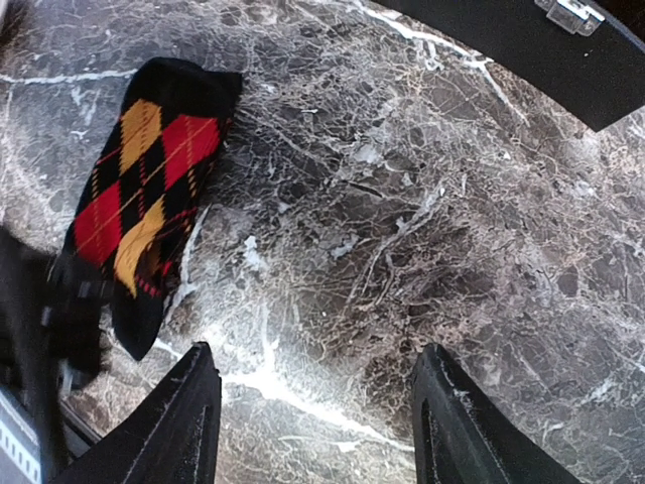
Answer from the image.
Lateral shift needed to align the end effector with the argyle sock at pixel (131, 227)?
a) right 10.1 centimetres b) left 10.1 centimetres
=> b) left 10.1 centimetres
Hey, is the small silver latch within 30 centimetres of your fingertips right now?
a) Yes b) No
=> a) Yes
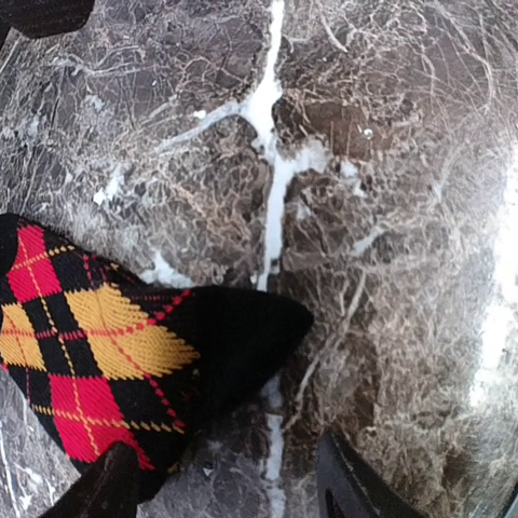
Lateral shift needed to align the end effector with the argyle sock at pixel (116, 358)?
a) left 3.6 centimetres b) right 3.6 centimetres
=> a) left 3.6 centimetres
